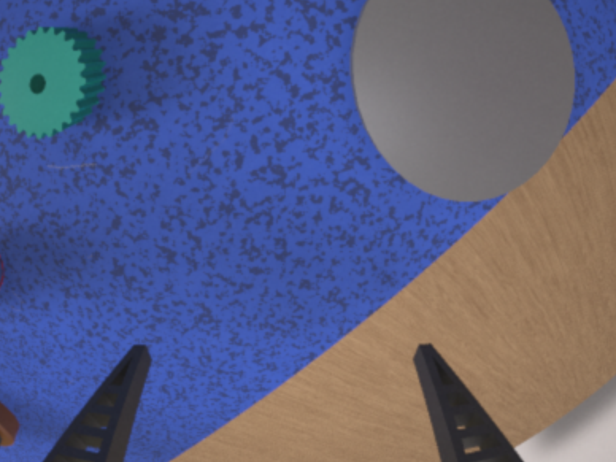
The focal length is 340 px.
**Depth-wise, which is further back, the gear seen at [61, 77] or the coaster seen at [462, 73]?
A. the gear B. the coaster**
B. the coaster

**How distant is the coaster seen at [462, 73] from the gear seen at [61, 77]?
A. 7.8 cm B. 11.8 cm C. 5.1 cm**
B. 11.8 cm

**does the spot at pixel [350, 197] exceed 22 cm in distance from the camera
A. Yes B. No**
B. No

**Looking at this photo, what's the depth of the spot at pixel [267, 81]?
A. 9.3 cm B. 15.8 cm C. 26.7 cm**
A. 9.3 cm

